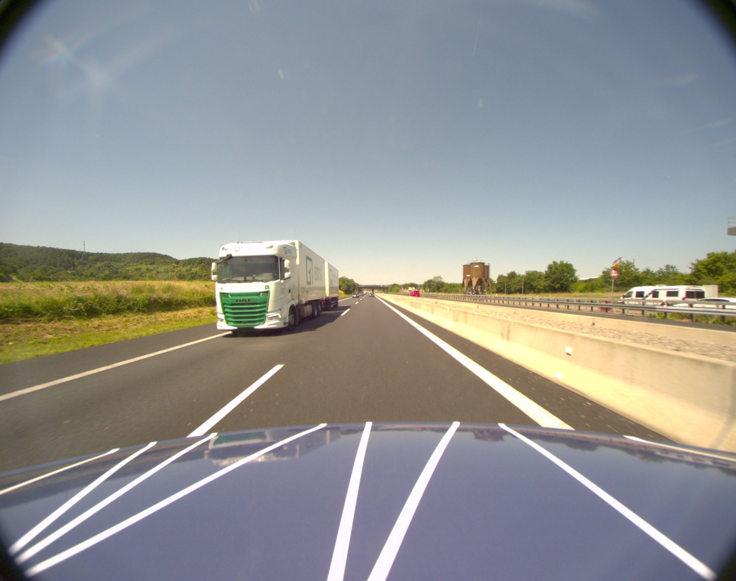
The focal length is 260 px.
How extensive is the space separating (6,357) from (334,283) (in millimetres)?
18166

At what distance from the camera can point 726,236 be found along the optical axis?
23053 mm

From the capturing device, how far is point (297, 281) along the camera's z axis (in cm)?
1168

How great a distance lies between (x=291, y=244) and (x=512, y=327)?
9.54m

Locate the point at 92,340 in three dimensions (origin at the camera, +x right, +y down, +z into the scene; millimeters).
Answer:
(-11501, 1957, 10731)

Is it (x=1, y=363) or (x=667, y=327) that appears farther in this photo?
(x=667, y=327)

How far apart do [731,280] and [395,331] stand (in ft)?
259

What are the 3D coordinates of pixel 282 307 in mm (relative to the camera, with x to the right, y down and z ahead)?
(-3284, 547, 9780)

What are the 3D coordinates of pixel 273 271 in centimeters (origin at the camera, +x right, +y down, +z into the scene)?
(-434, -101, 1170)

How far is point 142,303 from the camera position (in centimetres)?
1557

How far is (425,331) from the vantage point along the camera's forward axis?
408 inches

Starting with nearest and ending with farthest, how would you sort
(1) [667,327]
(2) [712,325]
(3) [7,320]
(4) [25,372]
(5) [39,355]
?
(4) [25,372] < (5) [39,355] < (3) [7,320] < (1) [667,327] < (2) [712,325]

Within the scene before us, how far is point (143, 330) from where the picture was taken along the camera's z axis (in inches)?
527

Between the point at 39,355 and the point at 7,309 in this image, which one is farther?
the point at 7,309

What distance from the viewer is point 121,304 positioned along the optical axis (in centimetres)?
1463

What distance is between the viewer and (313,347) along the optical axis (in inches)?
314

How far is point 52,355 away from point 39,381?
12.0ft

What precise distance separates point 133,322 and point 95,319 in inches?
57.5

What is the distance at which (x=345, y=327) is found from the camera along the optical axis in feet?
39.4

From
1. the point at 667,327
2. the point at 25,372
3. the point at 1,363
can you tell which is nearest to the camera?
the point at 25,372

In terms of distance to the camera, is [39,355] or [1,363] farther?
[39,355]

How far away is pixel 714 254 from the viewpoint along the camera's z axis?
5363 cm

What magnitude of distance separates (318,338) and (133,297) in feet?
45.0
